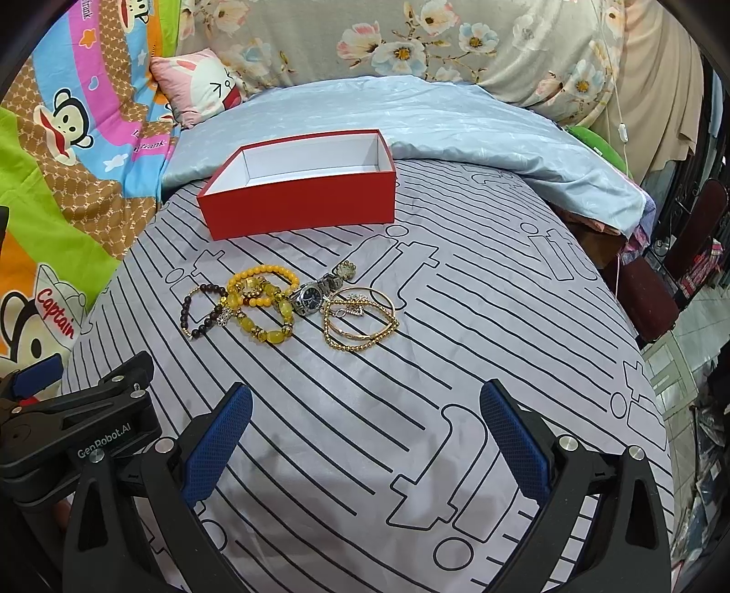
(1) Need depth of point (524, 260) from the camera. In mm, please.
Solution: 276
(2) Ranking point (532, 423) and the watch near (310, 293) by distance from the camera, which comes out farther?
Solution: watch near (310, 293)
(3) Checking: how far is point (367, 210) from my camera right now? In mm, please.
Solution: 305
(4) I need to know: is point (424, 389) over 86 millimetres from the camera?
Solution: yes
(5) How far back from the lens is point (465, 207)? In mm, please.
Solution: 343
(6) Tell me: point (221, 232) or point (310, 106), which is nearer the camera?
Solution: point (221, 232)
